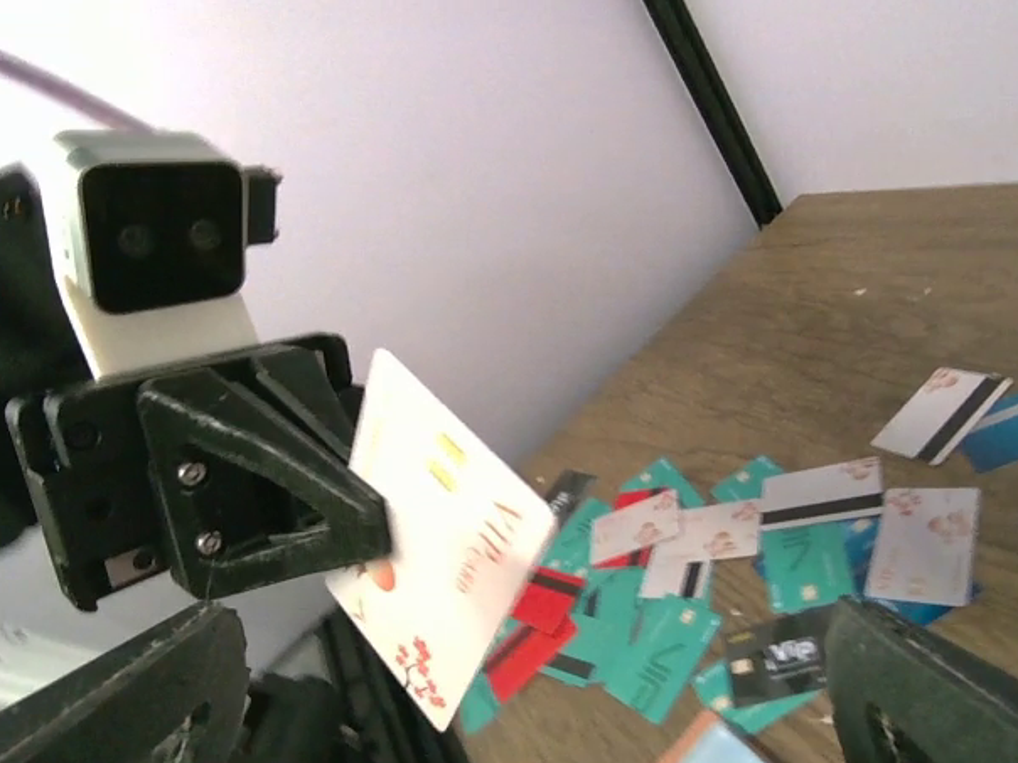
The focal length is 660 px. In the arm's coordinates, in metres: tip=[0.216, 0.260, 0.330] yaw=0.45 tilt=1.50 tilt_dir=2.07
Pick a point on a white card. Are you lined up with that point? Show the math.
White card: at (922, 556)
Where the gripper would land if lowered straight down: below the image
Offset right in the image ≈ 0.079 m
Offset up in the image ≈ 0.241 m
Image right, in the arm's axes = (cos(yaw), sin(yaw)) = (cos(0.45), sin(0.45)) = (0.900, 0.435)
Image up, in the arm's axes = (-sin(yaw), cos(yaw)) = (-0.435, 0.900)
Move = offset right × image right + offset up × image up = 0.079 × (0.900, 0.435) + 0.241 × (-0.435, 0.900) = (-0.034, 0.251) m
New position = tip + move = (0.216, 0.260) + (-0.034, 0.251) = (0.182, 0.511) m
Length of the move = √((-0.034)² + 0.251²) = 0.253 m
Lined up (within 0.02 m)? 0.253 ≥ 0.02, so no
